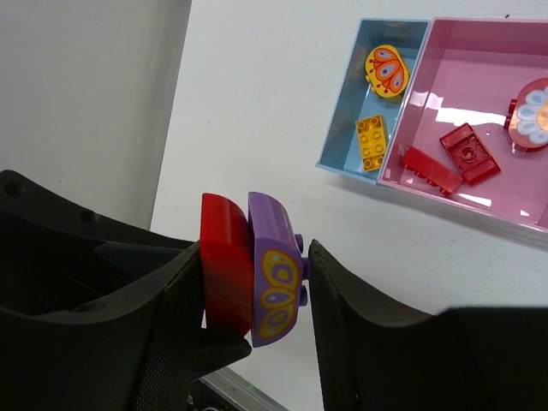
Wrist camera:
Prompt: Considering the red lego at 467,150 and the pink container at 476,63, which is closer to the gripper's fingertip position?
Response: The red lego

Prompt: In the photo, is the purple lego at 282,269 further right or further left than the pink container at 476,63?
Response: Left

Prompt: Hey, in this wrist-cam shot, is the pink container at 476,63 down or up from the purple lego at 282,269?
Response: Up

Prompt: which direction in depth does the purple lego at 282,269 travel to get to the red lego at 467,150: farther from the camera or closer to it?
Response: Farther

